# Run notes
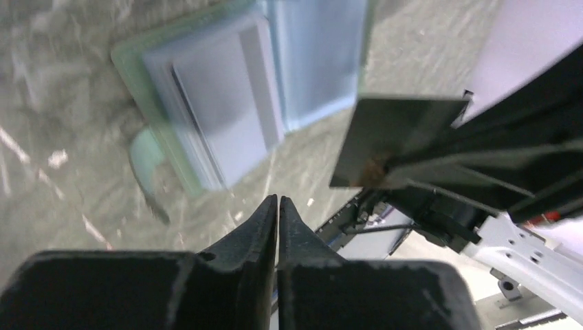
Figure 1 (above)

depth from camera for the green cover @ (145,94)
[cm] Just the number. 14.3
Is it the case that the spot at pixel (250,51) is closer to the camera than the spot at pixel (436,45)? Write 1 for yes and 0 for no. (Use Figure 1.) 1
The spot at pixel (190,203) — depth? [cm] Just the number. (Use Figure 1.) 20.4
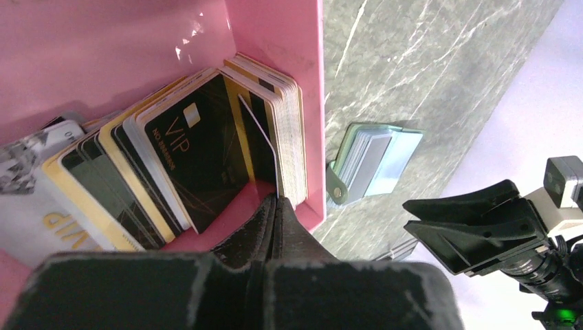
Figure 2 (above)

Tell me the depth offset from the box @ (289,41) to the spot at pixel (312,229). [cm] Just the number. 6.2
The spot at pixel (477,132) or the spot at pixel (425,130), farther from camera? spot at pixel (477,132)
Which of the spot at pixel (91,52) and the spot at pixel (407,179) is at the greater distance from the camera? spot at pixel (407,179)
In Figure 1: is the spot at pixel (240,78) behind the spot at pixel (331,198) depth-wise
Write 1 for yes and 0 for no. 0
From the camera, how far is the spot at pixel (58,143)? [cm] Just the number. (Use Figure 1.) 12.8
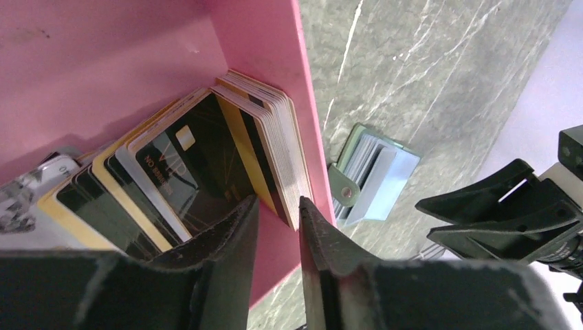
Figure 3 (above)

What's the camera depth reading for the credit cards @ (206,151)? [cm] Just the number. 15.9
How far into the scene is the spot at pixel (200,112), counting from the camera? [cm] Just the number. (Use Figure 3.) 14.9
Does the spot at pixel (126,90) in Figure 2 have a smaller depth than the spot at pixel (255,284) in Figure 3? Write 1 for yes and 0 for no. 1
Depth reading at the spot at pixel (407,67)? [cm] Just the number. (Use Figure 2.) 31.6
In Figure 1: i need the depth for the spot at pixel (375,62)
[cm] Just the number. 27.8
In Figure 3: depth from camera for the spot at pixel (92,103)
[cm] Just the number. 13.4
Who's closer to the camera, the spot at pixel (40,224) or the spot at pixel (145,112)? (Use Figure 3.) spot at pixel (40,224)
